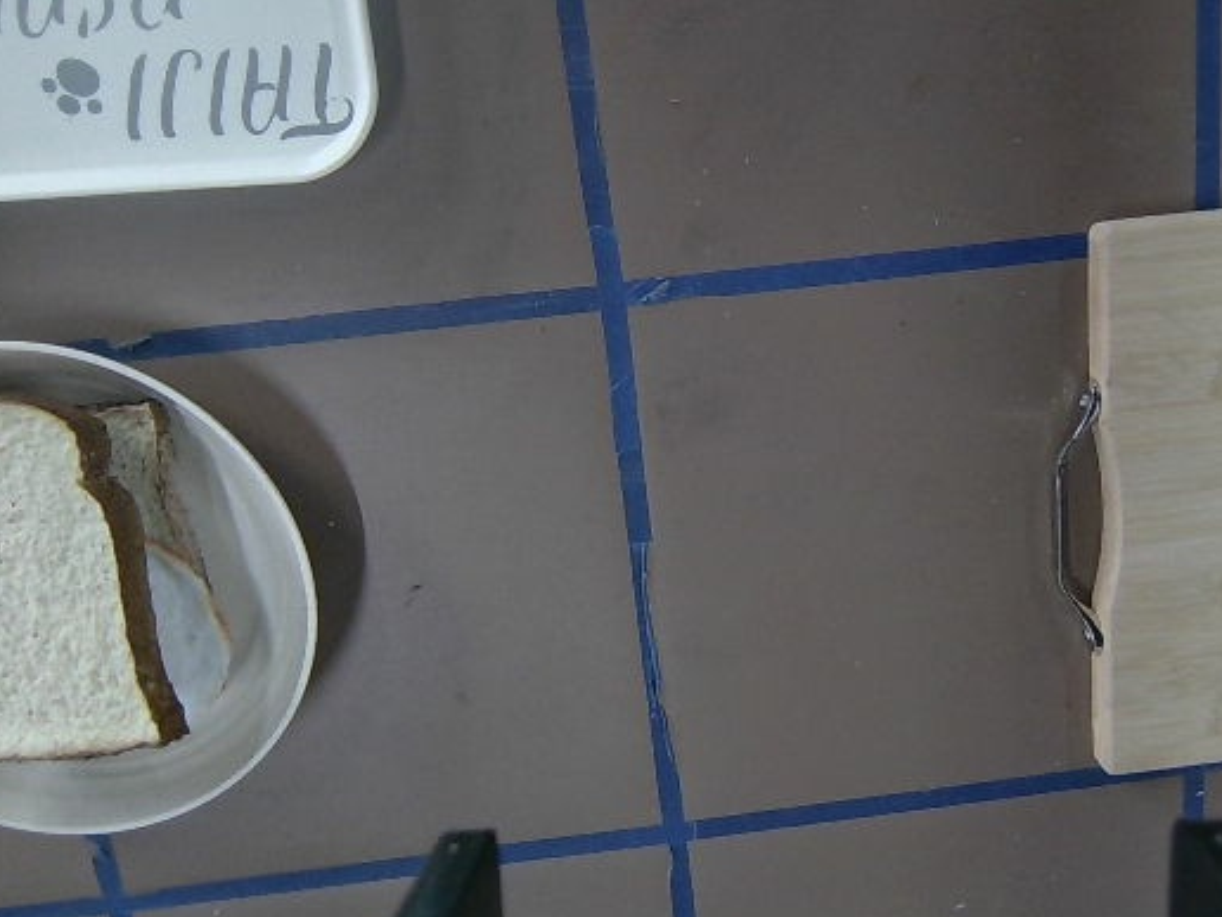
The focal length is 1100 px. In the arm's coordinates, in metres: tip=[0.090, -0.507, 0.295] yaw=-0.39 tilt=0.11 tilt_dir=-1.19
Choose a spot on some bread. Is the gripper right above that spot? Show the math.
Bread: at (74, 688)
Where the gripper would land: (723, 463)
Gap right in the picture ≈ -0.241 m
Gap up in the picture ≈ -0.067 m
Picture right, in the arm's axes = (cos(yaw), sin(yaw)) = (cos(-0.39), sin(-0.39)) = (0.925, -0.380)
Picture up, in the arm's axes = (-sin(yaw), cos(yaw)) = (0.380, 0.925)
Move = gap right * picture right + gap up * picture up = -0.241 * (0.925, -0.380) + (-0.067) * (0.380, 0.925) = (-0.248, 0.030) m
New position = tip + move = (0.090, -0.507) + (-0.248, 0.030) = (-0.158, -0.477) m
Distance to move = sqrt((-0.248)^2 + 0.030^2) = 0.250 m
Lined up (within 0.02 m)? 0.250 >= 0.02, so no
